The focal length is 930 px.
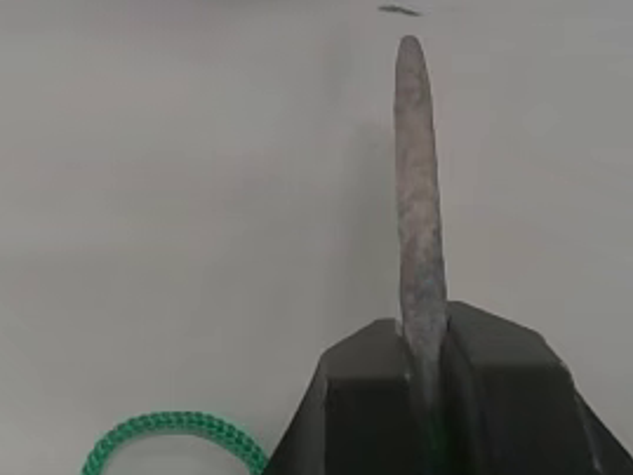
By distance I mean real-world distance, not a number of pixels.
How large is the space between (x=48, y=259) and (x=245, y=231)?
27 millimetres

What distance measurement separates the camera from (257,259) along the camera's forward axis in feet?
0.414

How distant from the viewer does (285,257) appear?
12.6cm

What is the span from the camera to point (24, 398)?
11.9 cm

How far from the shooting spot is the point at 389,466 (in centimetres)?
6.7

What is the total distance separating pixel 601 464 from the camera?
0.067m

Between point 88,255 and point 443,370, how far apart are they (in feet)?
0.205

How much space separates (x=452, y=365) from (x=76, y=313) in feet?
0.202

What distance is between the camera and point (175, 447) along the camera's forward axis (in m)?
0.115

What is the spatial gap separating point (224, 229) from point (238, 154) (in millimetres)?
13

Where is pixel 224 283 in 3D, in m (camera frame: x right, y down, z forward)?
(-0.012, 0.006, 0.125)

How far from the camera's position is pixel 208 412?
0.380ft

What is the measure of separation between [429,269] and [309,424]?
0.088 ft

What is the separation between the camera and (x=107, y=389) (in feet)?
0.388

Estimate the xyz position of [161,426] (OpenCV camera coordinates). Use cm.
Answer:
(-1.9, 2.4, 11.5)

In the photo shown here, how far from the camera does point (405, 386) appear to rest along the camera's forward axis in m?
0.075

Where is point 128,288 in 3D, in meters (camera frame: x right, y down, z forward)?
(-0.025, 0.007, 0.125)
